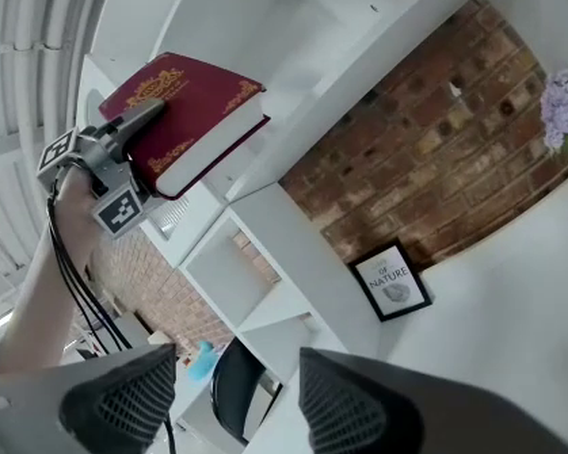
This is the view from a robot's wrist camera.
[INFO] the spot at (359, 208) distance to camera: 580 millimeters
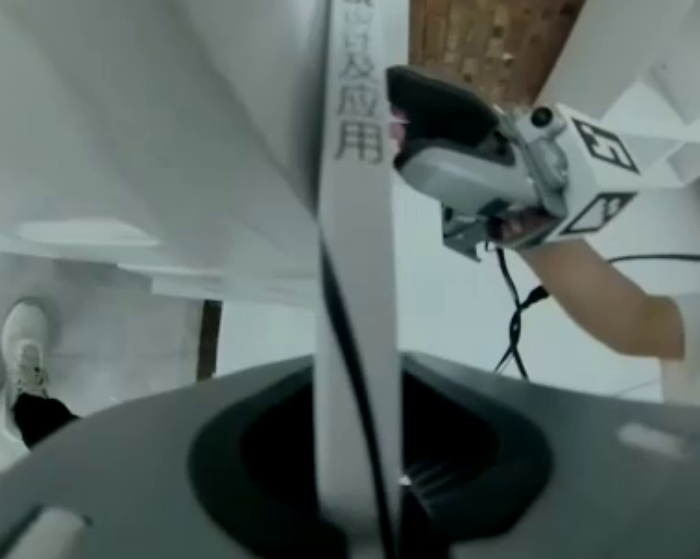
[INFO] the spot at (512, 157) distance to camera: 135 millimeters
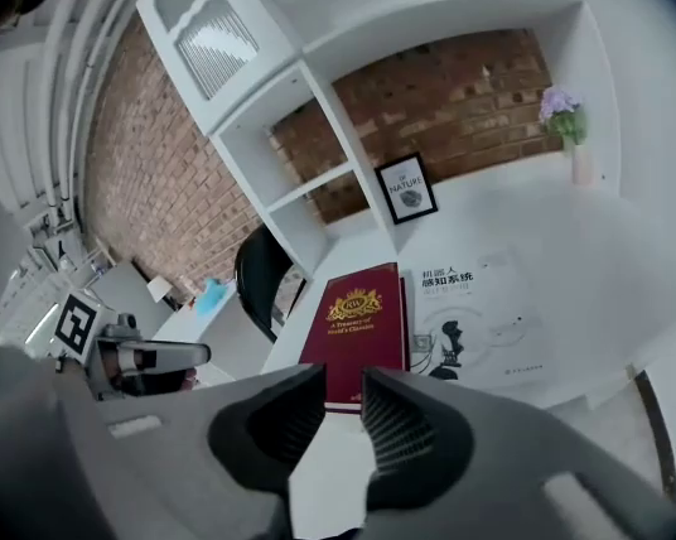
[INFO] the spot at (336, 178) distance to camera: 676 millimeters
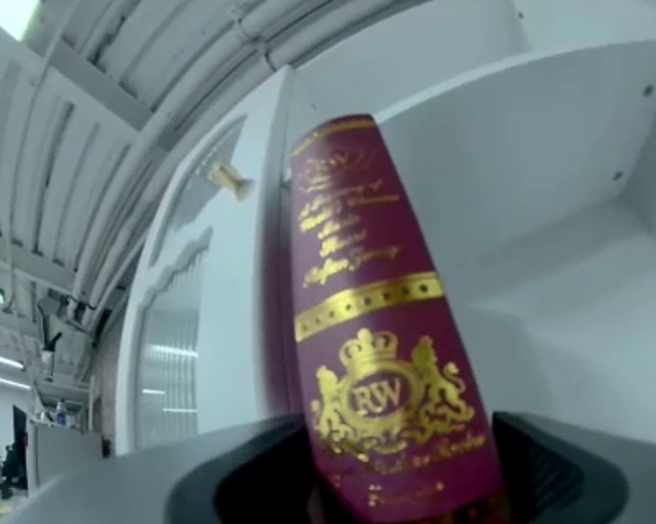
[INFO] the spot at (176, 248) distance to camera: 249 millimeters
